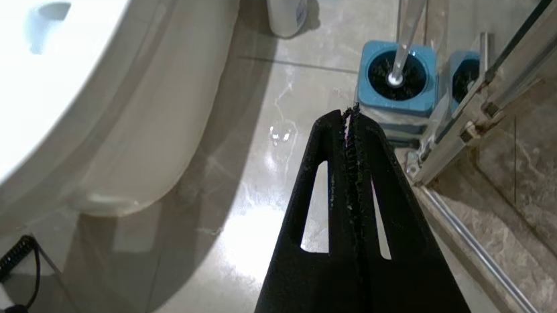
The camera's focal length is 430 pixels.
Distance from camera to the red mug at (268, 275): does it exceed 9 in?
I can't find the red mug in this picture.
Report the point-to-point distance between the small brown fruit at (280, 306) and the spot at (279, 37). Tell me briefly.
I can't tell, because I don't see any small brown fruit.
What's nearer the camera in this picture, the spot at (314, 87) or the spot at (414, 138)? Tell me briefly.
the spot at (414, 138)
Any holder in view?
yes
